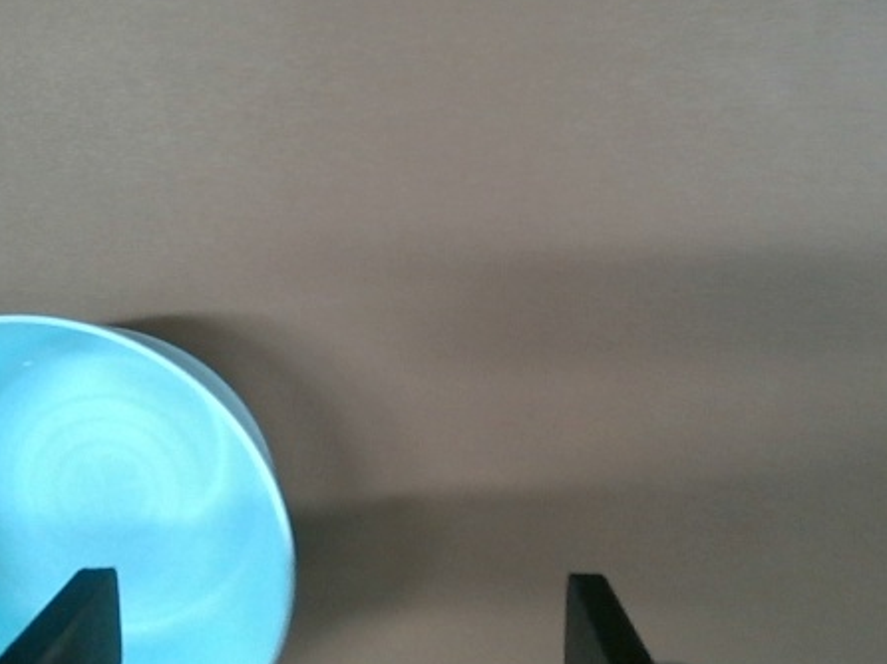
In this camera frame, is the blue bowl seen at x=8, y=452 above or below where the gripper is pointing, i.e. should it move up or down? The answer is up.
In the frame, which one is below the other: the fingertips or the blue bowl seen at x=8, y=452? The fingertips appear below the blue bowl seen at x=8, y=452 in the frame.
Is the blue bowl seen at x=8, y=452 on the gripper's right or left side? Left!
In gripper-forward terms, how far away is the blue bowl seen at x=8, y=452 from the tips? 58 mm forward.
